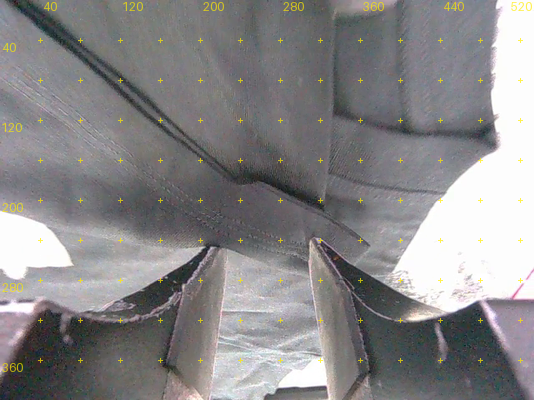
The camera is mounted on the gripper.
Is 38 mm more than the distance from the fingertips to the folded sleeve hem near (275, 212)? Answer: Yes
